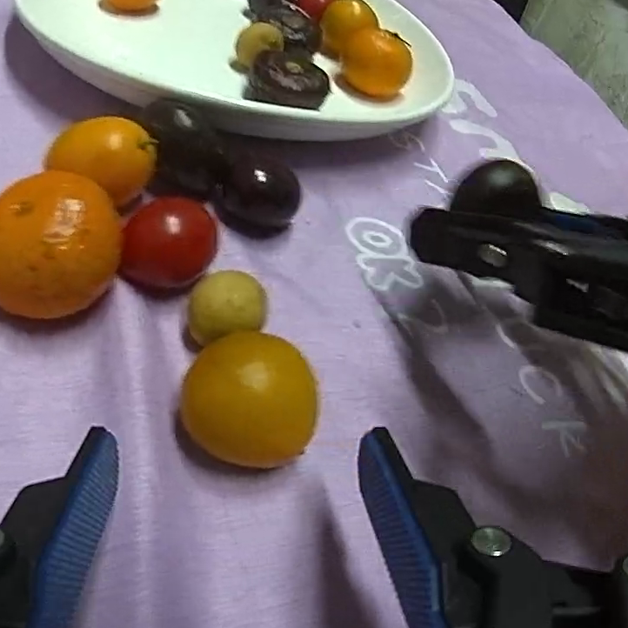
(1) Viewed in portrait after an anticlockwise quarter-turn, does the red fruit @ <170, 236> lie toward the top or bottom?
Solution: Bottom
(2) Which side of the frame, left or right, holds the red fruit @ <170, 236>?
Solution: Left
